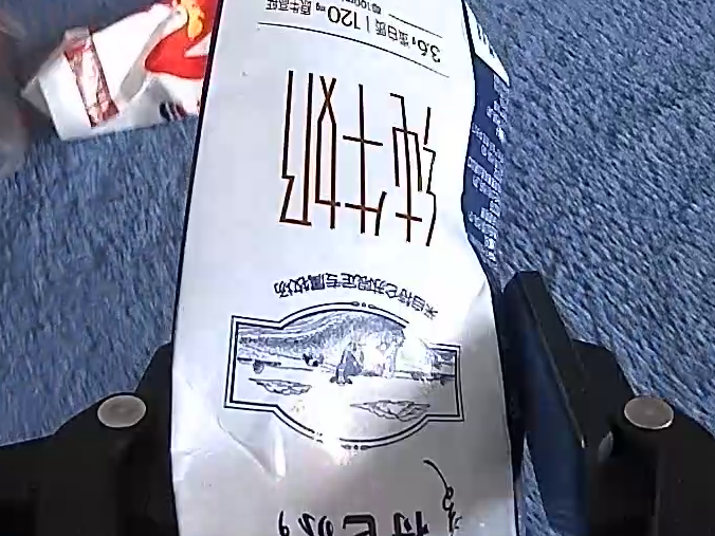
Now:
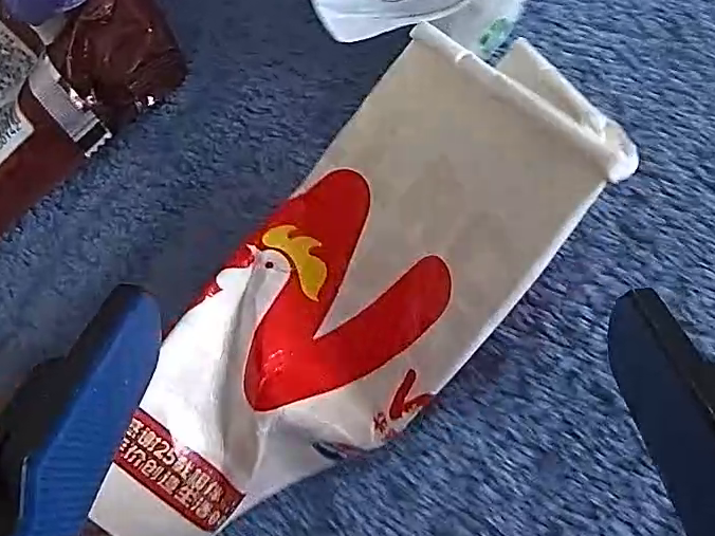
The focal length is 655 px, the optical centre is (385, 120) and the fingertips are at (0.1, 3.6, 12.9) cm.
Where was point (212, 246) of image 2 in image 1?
[149, 1]
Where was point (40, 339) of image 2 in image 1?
[20, 42]
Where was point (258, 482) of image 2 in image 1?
[127, 111]
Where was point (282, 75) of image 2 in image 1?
out of view
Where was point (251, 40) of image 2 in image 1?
out of view
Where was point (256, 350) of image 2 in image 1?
[158, 47]
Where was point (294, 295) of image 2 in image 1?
[184, 32]
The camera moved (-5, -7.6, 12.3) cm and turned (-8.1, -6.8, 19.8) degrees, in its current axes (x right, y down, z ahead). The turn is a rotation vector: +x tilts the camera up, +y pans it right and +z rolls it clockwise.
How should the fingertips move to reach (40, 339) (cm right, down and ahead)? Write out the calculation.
In image 1: (20, 42)
Lens distortion: too large to triangulate
Depth ≈ 15.0 cm
Right of the camera ≈ -9.2 cm
Down from the camera ≈ 5.9 cm
From the fingertips = (right, down, depth) − fingertips = (-9.2, 5.9, 15.0) − (0.1, 3.6, 12.9) = (-9.3, 2.3, 2.1) cm
Between the fingers? no
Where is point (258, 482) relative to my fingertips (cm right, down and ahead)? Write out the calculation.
In image 1: (127, 111)
Lens distortion: too large to triangulate
Depth ≈ 11.0 cm
Right of the camera ≈ -2.4 cm
Down from the camera ≈ 7.0 cm
From the fingertips = (right, down, depth) − fingertips = (-2.4, 7.0, 11.0) − (0.1, 3.6, 12.9) = (-2.5, 3.4, -1.9) cm
Between the fingers? no
